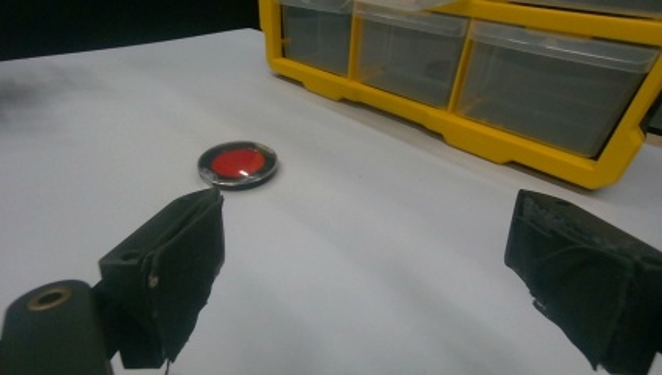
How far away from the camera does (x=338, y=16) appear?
357 mm

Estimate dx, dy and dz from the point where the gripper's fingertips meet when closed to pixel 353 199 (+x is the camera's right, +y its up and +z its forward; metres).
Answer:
(0.008, 0.000, 0.135)

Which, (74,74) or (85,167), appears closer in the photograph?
(85,167)

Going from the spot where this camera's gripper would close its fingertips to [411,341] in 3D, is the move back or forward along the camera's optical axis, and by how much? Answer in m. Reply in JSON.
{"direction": "forward", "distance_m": 0.049}

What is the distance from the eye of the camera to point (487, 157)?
298mm

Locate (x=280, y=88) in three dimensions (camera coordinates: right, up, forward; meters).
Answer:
(-0.062, 0.125, 0.423)

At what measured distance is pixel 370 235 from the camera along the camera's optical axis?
218 millimetres

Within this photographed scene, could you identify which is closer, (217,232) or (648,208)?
(217,232)

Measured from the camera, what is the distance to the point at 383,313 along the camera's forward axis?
172 millimetres

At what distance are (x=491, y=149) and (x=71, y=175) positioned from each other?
1.119ft

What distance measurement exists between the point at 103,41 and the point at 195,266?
65.3cm

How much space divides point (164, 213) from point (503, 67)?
0.284 meters

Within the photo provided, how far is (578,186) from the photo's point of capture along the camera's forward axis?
0.890 feet

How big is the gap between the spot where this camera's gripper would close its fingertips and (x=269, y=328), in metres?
0.087

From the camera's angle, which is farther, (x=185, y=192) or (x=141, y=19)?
(x=141, y=19)

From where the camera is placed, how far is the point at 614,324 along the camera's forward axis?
6.0 cm

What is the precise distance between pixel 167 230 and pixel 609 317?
8.6 cm

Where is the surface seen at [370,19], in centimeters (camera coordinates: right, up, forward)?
(3.9, 16.2, 32.3)

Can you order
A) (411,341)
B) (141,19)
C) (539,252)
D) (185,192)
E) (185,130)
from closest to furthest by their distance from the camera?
(539,252), (411,341), (185,192), (185,130), (141,19)

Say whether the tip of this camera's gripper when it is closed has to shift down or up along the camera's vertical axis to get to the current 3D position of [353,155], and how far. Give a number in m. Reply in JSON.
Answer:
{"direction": "up", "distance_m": 0.037}

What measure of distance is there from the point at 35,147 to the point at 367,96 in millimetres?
309

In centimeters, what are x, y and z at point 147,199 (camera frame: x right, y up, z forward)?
(-12.8, -0.8, 23.8)

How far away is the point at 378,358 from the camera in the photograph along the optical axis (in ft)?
0.505

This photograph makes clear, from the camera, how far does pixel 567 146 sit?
26.4 cm

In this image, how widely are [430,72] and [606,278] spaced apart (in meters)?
0.287

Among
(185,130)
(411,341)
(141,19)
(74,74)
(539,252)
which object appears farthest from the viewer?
(141,19)

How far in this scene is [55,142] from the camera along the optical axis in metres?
0.294
